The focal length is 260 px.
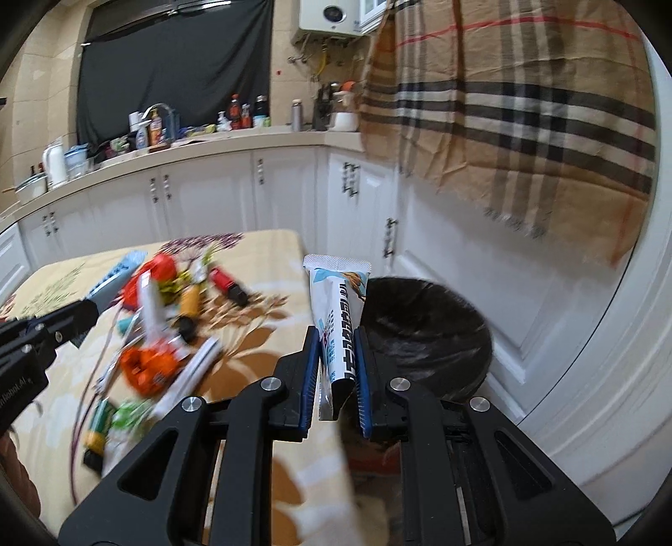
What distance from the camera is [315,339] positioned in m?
0.105

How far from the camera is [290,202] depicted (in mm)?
1175

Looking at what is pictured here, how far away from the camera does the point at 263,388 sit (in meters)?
0.072

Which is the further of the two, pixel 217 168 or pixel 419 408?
pixel 217 168

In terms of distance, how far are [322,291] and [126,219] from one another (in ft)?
4.177

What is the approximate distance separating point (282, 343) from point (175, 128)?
5.300ft

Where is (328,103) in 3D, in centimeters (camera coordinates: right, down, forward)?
(-5.2, -94.9, 125.5)

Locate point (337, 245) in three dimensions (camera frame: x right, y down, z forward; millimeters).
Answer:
(2, -116, 1185)

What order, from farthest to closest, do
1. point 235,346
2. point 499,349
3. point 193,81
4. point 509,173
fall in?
point 193,81
point 499,349
point 509,173
point 235,346

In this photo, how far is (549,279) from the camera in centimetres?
28.6

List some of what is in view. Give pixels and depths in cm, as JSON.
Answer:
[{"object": "black-lined trash bin", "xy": [424, 332], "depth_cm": 46.0}, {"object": "orange wrapper", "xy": [147, 366], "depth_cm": 15.8}]

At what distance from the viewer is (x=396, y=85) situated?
0.472 meters

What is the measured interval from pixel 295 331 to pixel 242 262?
0.539 ft

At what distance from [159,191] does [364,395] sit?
4.019ft

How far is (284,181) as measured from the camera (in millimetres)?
1115

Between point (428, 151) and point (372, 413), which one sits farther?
point (428, 151)

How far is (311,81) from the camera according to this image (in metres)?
1.321

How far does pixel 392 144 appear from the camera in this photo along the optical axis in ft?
1.800
